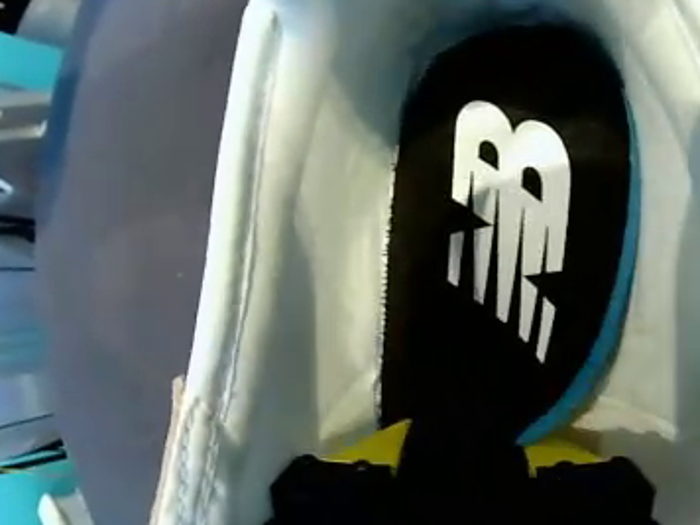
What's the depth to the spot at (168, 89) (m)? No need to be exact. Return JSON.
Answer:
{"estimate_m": 0.20}
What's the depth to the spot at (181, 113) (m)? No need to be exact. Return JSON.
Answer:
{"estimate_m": 0.19}
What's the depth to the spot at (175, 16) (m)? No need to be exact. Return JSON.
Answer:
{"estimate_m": 0.21}
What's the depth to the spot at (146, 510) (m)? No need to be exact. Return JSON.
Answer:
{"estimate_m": 0.22}
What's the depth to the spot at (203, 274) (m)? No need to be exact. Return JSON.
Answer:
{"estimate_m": 0.18}
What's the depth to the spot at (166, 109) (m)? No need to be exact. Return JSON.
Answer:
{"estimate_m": 0.20}
